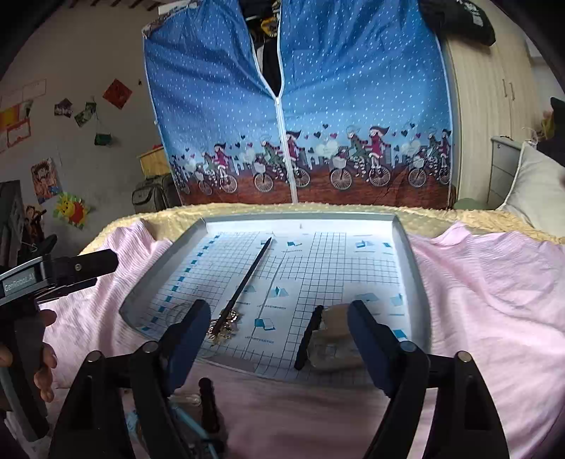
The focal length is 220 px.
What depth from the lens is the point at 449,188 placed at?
2.541 feet

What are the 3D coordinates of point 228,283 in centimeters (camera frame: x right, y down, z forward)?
(-6.7, 5.0, 27.9)

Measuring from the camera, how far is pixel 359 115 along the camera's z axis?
69.9cm

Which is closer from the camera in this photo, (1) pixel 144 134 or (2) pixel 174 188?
(2) pixel 174 188

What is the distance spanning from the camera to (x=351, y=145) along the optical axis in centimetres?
78.0

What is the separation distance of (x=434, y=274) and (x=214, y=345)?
249mm

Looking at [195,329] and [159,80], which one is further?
[159,80]

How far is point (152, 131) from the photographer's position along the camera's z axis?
201.1 cm

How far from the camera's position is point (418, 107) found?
0.600 meters

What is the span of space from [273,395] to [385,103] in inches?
36.81

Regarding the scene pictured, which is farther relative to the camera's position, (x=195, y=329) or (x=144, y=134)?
(x=144, y=134)

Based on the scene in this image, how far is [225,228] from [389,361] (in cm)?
36.6

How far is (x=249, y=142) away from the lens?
2.965 feet

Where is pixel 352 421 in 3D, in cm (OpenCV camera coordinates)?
(5.5, 13.3, 11.7)

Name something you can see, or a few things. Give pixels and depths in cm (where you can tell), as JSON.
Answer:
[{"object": "shallow grey tray", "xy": [411, 268], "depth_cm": 21.0}, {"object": "clear hair clip", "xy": [331, 343]}]

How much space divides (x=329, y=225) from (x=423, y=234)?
15.7cm

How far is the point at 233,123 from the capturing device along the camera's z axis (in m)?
0.874

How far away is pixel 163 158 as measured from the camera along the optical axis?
129.7 centimetres
